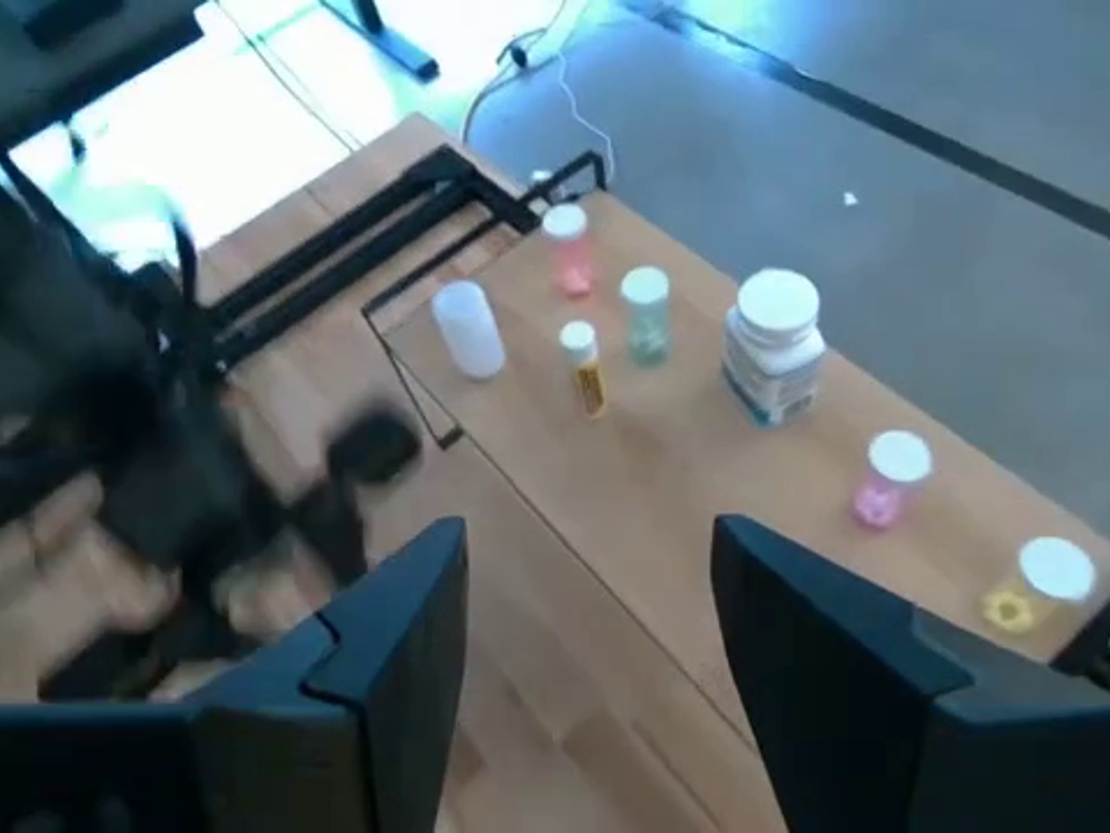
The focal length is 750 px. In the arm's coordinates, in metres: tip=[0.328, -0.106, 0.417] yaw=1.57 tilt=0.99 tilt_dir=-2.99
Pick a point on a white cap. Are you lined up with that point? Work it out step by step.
White cap: at (1057, 568)
Going straight down, the gripper lands: below the picture
Gap right in the picture ≈ 0.160 m
Gap up in the picture ≈ 0.077 m
Picture right, in the arm's axes = (cos(yaw), sin(yaw)) = (cos(1.57), sin(1.57)) = (0.001, 1.000)
Picture up, in the arm's axes = (-sin(yaw), cos(yaw)) = (-1.000, 0.001)
Move = gap right × picture right + gap up × picture up = 0.160 × (0.001, 1.000) + 0.077 × (-1.000, 0.001) = (-0.077, 0.160) m
Target = tip + move = (0.328, -0.106) + (-0.077, 0.160) = (0.251, 0.054) m
Length of the move = √((-0.077)² + 0.160²) = 0.178 m
Lined up (within 0.02 m)? 0.178 ≥ 0.02, so no
